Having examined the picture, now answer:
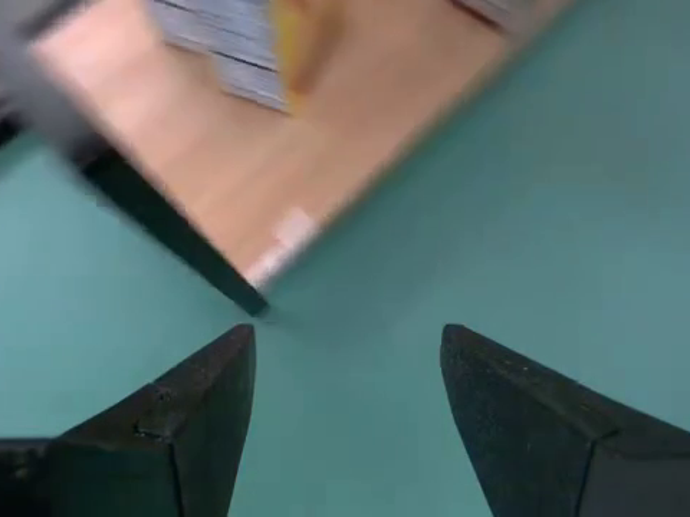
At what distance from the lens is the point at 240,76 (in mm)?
227

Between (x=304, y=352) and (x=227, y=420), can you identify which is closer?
(x=227, y=420)

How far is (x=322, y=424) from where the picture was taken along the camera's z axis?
9.50 inches

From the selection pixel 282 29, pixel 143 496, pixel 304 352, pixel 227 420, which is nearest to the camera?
pixel 143 496

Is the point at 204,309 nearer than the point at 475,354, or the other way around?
the point at 475,354

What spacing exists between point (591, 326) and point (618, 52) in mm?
176

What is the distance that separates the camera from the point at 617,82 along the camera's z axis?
0.297m

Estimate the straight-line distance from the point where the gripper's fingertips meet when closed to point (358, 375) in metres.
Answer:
0.145

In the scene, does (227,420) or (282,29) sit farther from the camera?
(282,29)

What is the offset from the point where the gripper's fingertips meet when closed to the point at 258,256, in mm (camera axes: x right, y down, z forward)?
(-43, -21, 112)

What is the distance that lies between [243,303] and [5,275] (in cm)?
15.8

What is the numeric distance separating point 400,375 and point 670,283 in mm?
154

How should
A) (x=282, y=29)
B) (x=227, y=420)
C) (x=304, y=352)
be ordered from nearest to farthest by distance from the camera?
1. (x=227, y=420)
2. (x=282, y=29)
3. (x=304, y=352)

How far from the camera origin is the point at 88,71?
0.250m

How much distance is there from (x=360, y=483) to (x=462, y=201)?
0.536 ft

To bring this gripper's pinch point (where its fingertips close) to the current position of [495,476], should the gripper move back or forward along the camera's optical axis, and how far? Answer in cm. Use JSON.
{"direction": "back", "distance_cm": 2.6}

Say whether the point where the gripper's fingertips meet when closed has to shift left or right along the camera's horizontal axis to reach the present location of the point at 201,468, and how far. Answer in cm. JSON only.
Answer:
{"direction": "left", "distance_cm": 2.3}

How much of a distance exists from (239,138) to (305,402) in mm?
142

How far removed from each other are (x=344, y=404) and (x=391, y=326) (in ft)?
0.158

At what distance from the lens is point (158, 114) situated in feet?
0.794

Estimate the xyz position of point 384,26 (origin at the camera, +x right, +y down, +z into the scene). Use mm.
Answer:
(21, -126, 255)

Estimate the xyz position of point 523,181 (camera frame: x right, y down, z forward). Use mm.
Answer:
(103, -45, 279)

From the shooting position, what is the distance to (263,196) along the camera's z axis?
229mm

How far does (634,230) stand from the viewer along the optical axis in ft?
0.890

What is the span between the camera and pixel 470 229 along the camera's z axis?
0.271 metres

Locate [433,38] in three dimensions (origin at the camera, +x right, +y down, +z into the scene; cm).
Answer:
(4.7, -11.8, 25.4)

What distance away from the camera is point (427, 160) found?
282 mm
